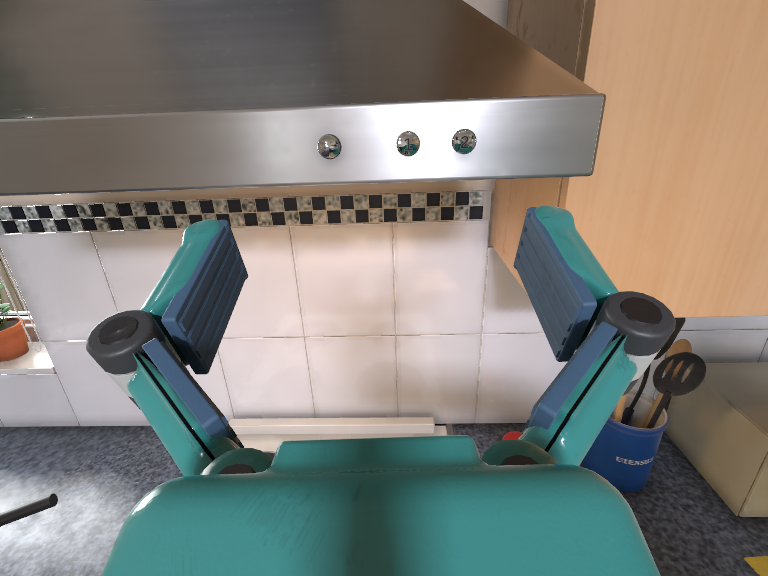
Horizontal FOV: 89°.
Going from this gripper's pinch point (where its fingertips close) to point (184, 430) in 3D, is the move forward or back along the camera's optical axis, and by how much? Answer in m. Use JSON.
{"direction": "back", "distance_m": 0.057}

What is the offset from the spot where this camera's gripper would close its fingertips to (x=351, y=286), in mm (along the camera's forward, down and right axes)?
(673, 13, -65)

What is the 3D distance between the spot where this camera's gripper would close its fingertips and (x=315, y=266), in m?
0.67

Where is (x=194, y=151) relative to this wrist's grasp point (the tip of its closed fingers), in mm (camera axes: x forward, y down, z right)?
(119, -73, -121)

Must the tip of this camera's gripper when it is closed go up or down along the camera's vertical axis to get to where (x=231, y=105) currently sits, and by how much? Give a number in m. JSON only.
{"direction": "up", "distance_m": 0.100}

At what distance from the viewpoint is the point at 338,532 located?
4.9cm

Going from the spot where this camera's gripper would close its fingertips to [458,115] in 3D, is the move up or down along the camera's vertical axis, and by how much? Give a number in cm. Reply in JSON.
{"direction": "up", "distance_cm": 9.0}

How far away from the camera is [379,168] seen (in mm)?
255

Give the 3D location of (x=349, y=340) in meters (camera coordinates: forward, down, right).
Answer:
(0.860, 0.115, -0.076)

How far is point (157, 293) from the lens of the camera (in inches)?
4.05

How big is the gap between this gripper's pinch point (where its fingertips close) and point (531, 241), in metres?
0.05

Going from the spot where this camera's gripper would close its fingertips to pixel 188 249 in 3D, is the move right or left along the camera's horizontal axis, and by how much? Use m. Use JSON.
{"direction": "left", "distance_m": 0.056}

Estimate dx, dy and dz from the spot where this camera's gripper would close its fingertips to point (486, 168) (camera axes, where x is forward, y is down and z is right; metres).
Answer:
(0.118, -0.061, 0.068)

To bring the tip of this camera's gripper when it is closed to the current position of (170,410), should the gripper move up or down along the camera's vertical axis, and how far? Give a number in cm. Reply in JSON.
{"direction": "down", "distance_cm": 4.2}

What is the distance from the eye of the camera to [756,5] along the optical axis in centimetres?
34.5

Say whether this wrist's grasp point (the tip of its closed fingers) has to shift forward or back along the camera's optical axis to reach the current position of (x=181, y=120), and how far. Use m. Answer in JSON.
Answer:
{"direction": "forward", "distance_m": 0.112}

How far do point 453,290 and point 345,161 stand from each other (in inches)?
22.91

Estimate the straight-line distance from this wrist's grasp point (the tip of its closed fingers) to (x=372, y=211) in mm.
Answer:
622

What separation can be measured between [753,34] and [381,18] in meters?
0.34

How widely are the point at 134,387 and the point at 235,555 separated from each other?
2.36 inches
